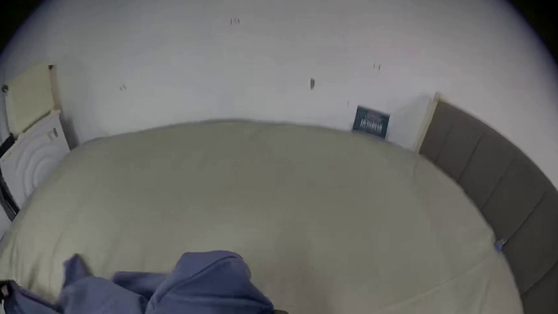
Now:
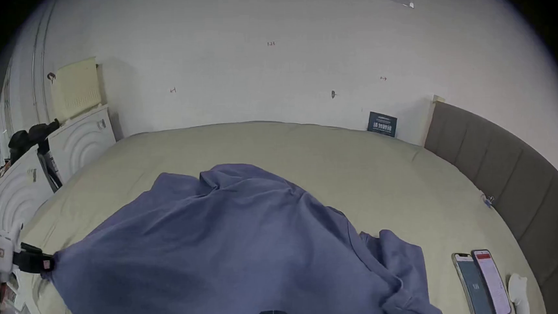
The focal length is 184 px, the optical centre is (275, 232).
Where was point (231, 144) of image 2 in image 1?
[174, 166]
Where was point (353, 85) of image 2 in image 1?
[339, 75]
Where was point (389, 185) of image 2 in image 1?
[382, 243]
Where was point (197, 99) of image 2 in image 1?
[153, 97]
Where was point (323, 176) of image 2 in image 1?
[285, 237]
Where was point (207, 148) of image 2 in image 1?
[144, 174]
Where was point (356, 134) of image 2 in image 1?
[340, 138]
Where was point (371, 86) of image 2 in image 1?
[361, 77]
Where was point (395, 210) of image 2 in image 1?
[386, 297]
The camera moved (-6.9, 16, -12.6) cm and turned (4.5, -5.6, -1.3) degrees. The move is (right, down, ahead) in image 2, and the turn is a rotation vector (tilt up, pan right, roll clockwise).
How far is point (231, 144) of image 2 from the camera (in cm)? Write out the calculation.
Same point in image 1: (174, 166)
Lens distortion: too large to triangulate
Depth by eye ~ 58.4 cm
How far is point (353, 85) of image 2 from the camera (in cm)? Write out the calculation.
Same point in image 1: (339, 75)
Lens distortion: too large to triangulate
Depth by eye ~ 71.9 cm
